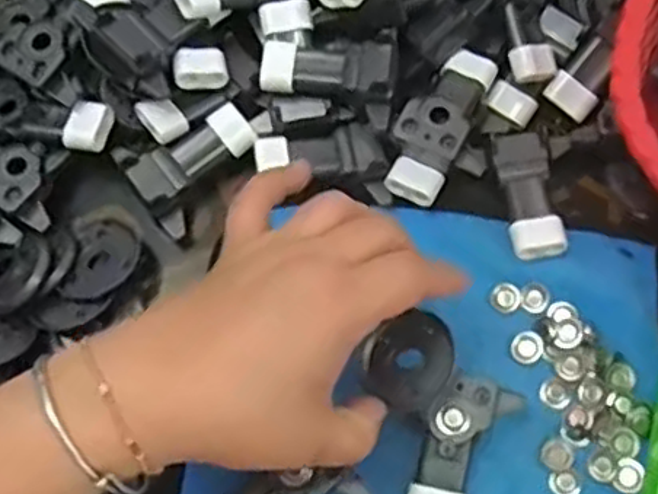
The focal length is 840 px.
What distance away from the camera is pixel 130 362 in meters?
0.291

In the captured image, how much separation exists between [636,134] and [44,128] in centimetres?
27.8

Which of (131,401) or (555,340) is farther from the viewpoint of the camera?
(555,340)

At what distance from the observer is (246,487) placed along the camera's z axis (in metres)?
0.367

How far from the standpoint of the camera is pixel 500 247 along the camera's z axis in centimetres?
40.2

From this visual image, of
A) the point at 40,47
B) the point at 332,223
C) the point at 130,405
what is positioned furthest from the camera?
the point at 40,47

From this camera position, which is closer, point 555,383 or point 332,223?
point 332,223

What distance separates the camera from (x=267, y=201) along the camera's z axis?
0.349 metres

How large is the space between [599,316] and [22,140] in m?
0.290

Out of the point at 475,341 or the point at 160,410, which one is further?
the point at 475,341

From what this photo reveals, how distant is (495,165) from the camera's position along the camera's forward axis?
1.335ft

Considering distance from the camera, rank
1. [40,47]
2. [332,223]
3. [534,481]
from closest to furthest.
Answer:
1. [332,223]
2. [534,481]
3. [40,47]

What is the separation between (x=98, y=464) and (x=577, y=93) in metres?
0.280

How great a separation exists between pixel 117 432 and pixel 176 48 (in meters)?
0.214

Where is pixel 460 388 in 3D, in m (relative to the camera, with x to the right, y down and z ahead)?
(0.057, 0.061, 0.361)

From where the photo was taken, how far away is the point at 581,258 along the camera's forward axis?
1.306ft

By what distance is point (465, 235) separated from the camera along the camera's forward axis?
0.405 metres

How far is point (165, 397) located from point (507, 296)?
179 mm

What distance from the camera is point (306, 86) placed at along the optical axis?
1.350 feet

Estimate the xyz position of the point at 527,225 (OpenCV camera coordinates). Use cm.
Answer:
(9.4, -1.0, 39.0)

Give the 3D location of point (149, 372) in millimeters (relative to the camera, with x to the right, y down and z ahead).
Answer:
(-58, 41, 287)

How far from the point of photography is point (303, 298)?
29.8 cm

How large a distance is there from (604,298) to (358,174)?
134 mm
